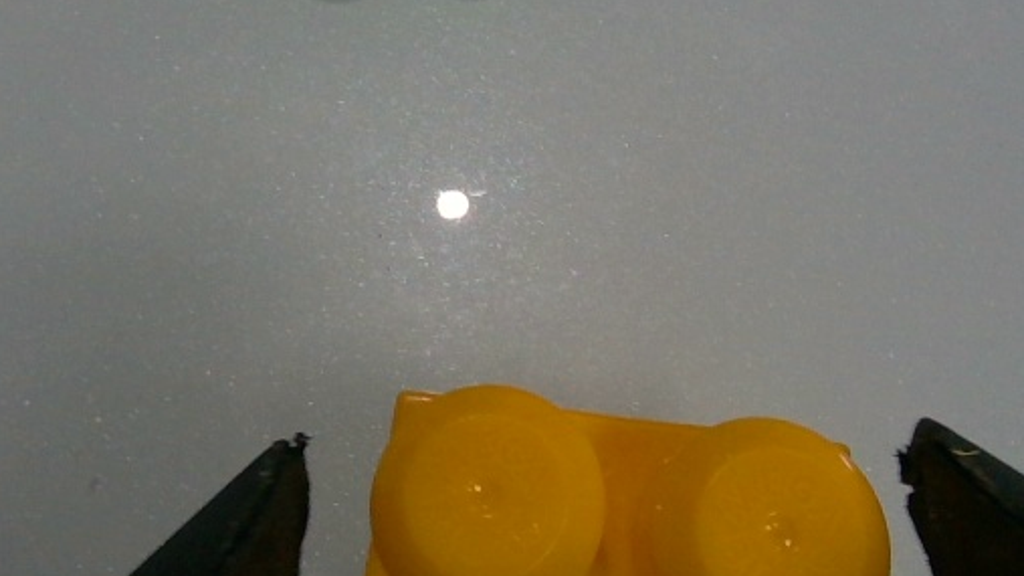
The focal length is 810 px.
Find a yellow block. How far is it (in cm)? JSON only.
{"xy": [623, 540], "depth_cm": 9.7}
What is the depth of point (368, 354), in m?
0.16
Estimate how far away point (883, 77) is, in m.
0.19
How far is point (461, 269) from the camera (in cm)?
17.0
